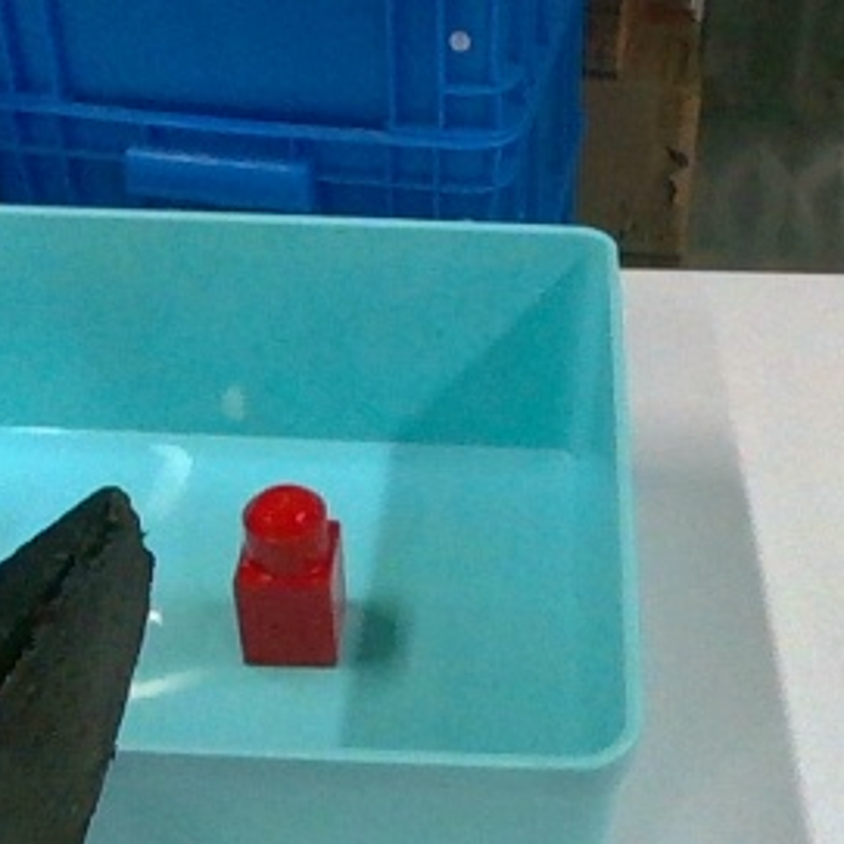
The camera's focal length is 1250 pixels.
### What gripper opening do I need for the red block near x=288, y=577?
It measures about 32 mm.

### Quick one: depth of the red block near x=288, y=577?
386 mm.

